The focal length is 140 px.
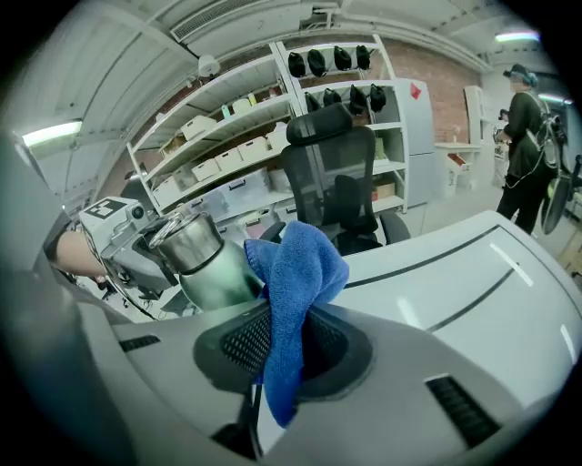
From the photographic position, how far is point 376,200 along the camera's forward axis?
1507mm

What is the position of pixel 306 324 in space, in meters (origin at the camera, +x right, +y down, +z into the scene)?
(0.012, 0.065, 0.084)

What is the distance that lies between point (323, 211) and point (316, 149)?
0.356 metres

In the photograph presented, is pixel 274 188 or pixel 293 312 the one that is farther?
pixel 274 188

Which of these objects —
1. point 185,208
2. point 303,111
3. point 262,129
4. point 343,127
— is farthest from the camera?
point 262,129

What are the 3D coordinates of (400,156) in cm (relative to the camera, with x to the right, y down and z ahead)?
(117.3, -79.4, 112.2)

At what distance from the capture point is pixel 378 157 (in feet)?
4.236

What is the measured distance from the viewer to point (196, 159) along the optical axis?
1.623 metres

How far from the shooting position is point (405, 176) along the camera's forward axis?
1183 mm

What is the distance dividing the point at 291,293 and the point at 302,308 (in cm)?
1.3

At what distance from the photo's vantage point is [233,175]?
1531 millimetres

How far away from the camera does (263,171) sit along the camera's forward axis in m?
1.278

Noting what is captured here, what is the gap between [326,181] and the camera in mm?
727

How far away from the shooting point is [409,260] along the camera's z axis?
0.146 m

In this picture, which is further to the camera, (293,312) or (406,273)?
(406,273)

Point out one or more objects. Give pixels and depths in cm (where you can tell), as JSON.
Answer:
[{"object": "drink container", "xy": [205, 262]}, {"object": "blue cloth", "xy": [301, 264], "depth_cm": 8.6}]

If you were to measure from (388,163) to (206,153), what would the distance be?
7.580 ft

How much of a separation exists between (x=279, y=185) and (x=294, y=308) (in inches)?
52.71
